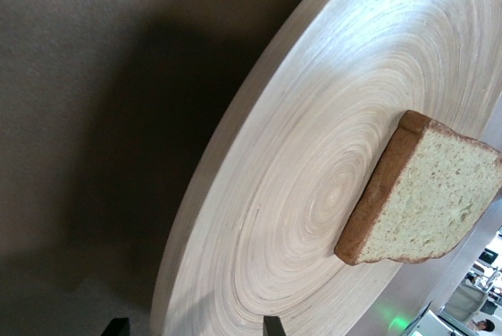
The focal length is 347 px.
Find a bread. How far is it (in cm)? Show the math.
Position in the image: (425, 198)
Endpoints: (394, 261), (459, 135)
Size in pixels = √((459 − 394)² + (261 − 135)²) = 142 px
Actual size ≈ 10.8 cm
Distance from the camera = focal length × actual size ÷ size in pixels = 347 × 10.8 ÷ 142 = 26.4 cm
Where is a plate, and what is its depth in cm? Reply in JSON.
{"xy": [288, 207], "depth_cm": 19.4}
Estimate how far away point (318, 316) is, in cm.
28.8
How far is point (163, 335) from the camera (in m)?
0.117
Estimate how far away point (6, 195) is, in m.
0.107
